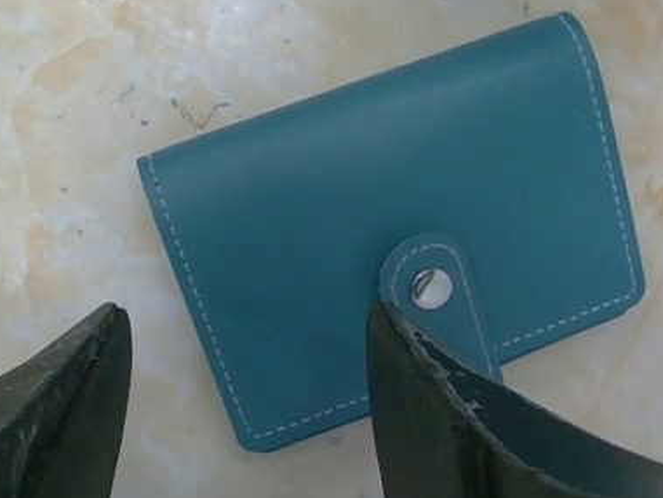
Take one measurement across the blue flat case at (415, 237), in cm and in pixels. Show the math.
Real span ≈ 10.4 cm
Edges: (192, 314), (622, 167)
Span in the image = √((622 - 192)² + (314 - 167)²) = 454 px
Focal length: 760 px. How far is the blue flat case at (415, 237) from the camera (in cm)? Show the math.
Distance from the camera = focal length × real span / span in the image = 760 × 10.4 / 454 = 17.4 cm
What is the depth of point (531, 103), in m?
0.168
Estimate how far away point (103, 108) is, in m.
0.178
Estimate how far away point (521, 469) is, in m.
0.074
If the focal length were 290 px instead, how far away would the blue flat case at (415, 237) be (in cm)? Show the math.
Distance from the camera = focal length × real span / span in the image = 290 × 10.4 / 454 = 6.6 cm
